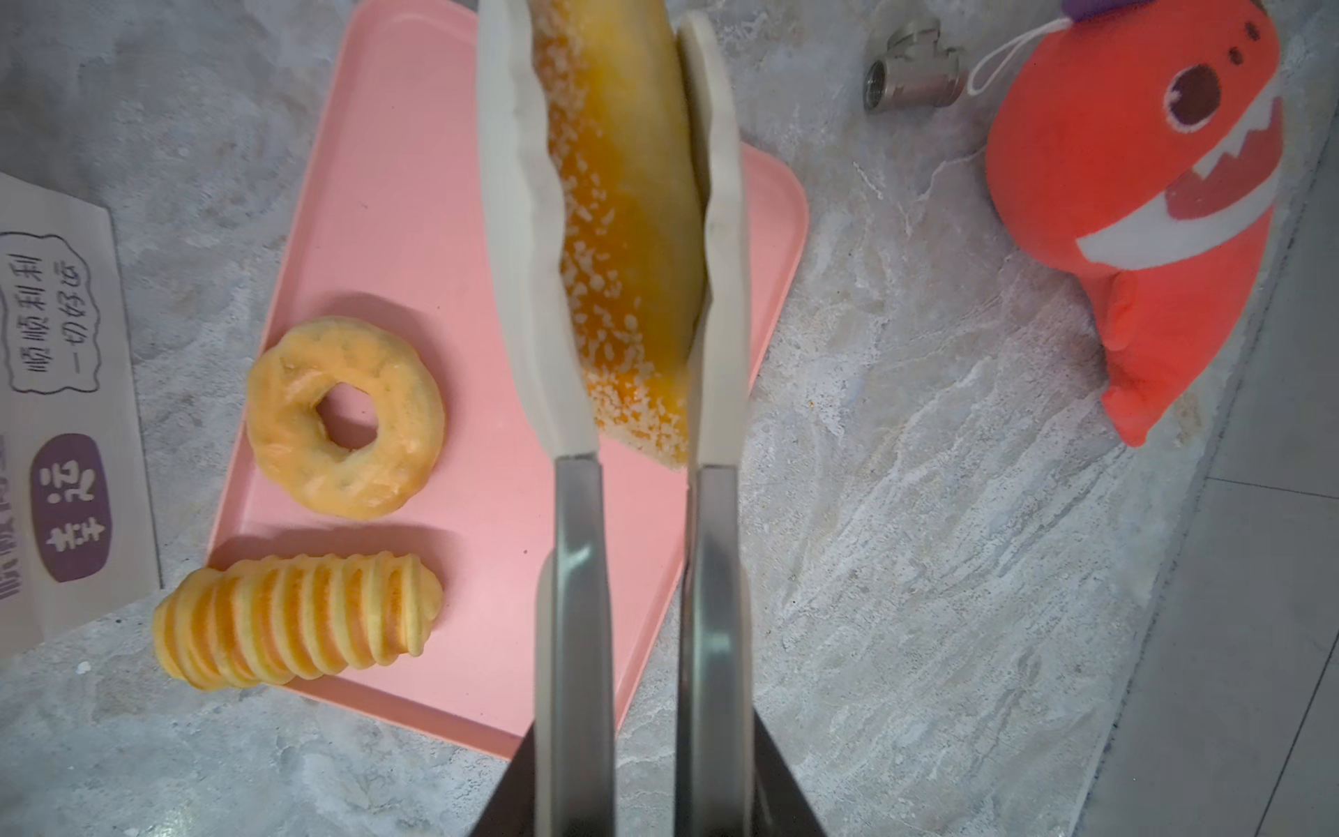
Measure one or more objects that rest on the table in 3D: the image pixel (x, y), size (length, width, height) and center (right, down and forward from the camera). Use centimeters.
- metal pipe fitting: [914, 69]; [4.7, 3.6, 2.4]; [13.5, -18.1, 28.6] cm

